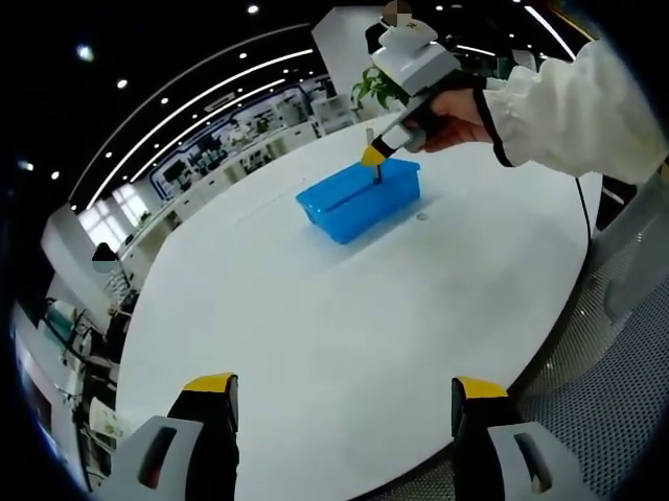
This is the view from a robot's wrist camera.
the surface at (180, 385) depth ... 8.3 in
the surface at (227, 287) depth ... 12.7 in
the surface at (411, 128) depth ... 7.2 in
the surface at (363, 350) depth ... 7.3 in
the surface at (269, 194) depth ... 22.2 in
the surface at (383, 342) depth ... 7.3 in
